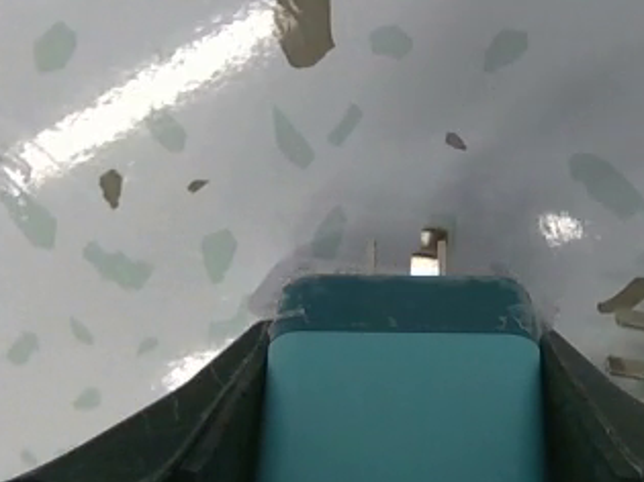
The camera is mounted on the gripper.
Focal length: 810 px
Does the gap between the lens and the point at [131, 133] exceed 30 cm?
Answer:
No.
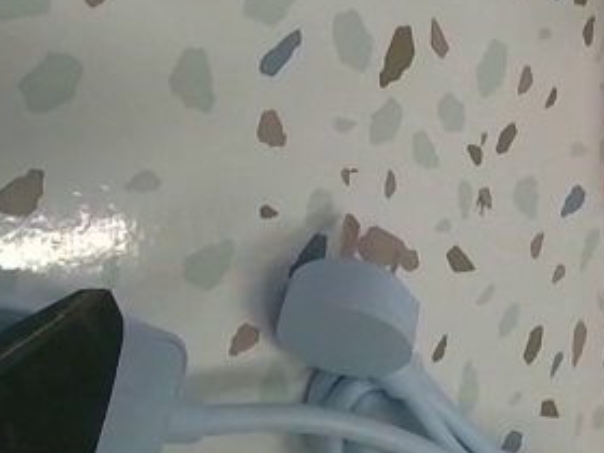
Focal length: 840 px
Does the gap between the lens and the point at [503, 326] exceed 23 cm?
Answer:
Yes.
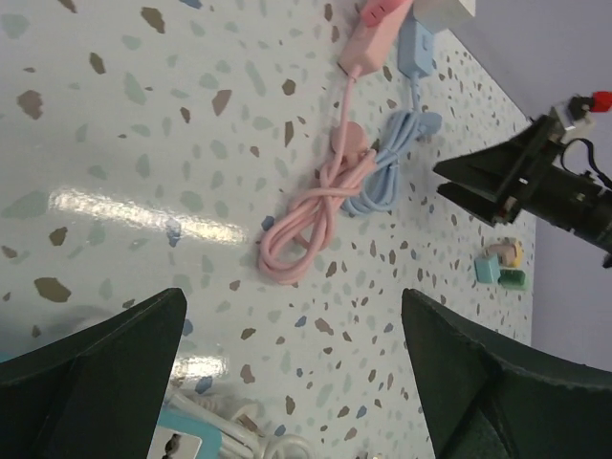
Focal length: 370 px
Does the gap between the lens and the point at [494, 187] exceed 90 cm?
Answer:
No.
